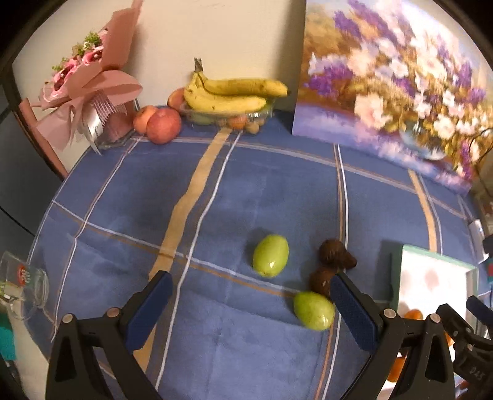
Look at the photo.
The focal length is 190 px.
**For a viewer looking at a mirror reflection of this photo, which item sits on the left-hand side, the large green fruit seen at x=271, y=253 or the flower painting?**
the flower painting

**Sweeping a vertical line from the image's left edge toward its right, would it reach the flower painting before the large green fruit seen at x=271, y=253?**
no

